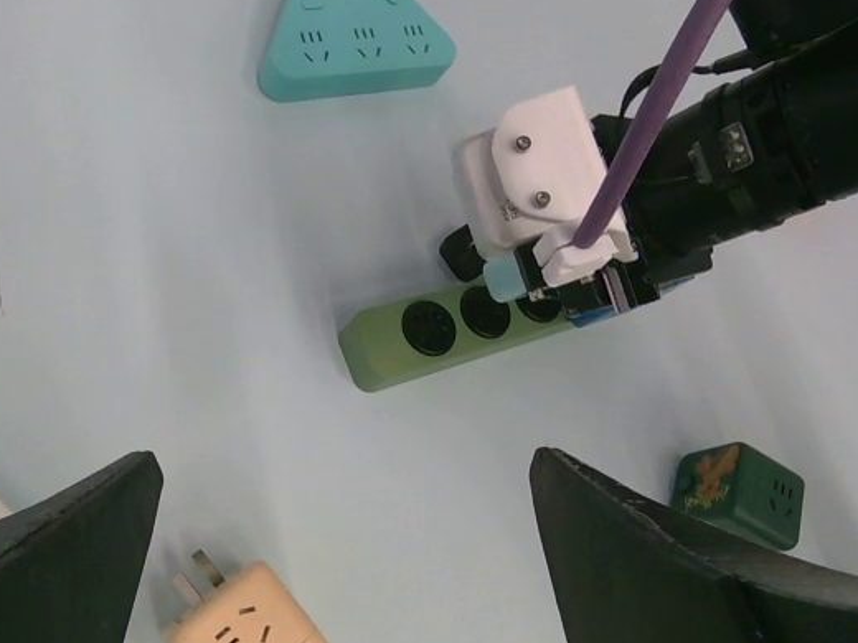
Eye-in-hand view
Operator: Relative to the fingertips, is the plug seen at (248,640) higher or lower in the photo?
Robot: lower
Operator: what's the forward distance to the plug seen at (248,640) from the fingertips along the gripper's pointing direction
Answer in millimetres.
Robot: 17mm
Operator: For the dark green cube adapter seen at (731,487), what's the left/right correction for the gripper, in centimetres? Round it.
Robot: right by 25cm
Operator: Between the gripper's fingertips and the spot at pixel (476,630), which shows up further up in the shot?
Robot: the gripper's fingertips
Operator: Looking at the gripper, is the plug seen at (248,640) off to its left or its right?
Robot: left
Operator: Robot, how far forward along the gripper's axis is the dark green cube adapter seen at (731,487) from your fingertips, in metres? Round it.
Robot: 0.13m
